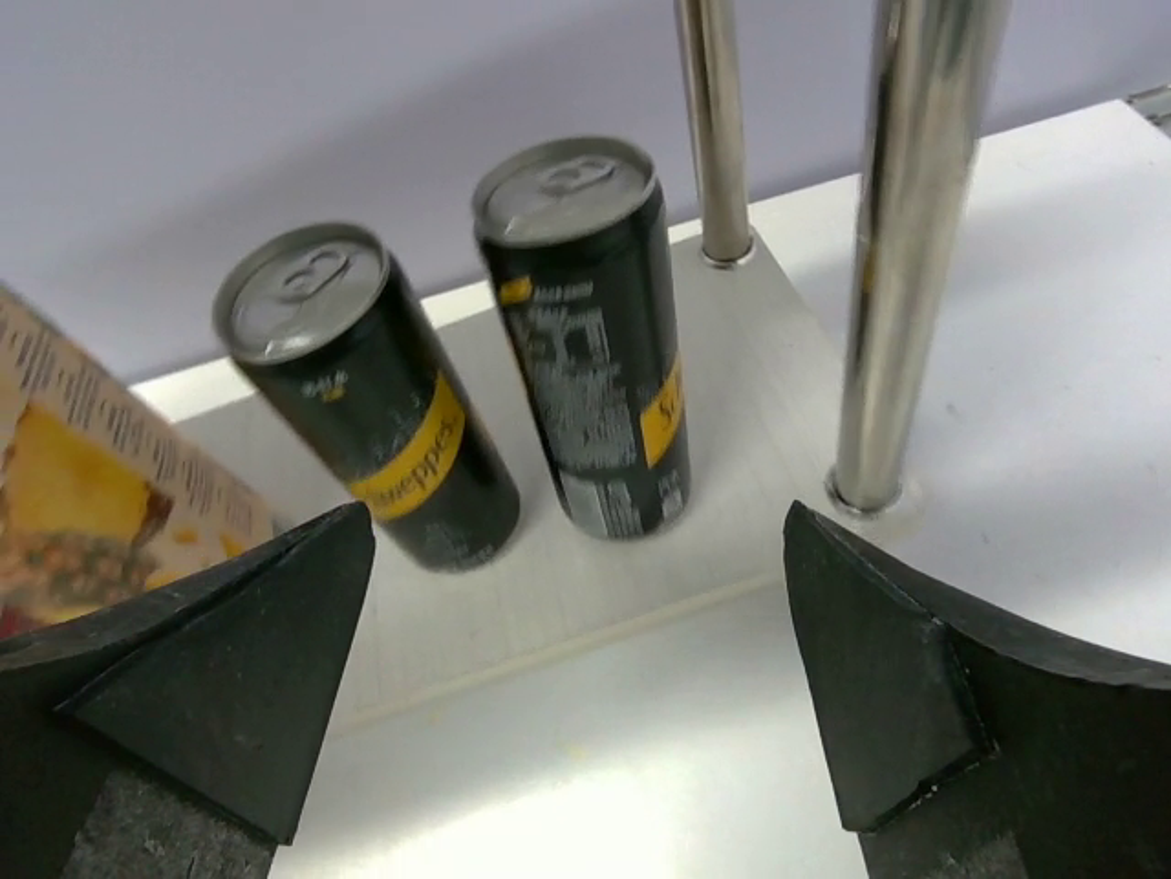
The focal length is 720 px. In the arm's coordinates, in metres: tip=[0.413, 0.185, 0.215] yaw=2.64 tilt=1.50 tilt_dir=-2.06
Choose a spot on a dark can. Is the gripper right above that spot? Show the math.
Dark can: pixel (322, 321)
Spot straight below the gripper: (705, 748)
Offset right in the picture ≈ -0.073 m
Offset up in the picture ≈ 0.069 m
Picture right, in the arm's axes = (cos(yaw), sin(yaw)) = (cos(2.64), sin(2.64)) = (-0.877, 0.481)
Picture up, in the arm's axes = (-sin(yaw), cos(yaw)) = (-0.481, -0.877)
Move = offset right × picture right + offset up × picture up = -0.073 × (-0.877, 0.481) + 0.069 × (-0.481, -0.877) = (0.031, -0.096) m
Target = tip + move = (0.413, 0.185) + (0.031, -0.096) = (0.444, 0.089) m
Distance to move = √(0.031² + (-0.096)²) = 0.101 m
Lined up (within 0.02 m)? 0.101 ≥ 0.02, so no
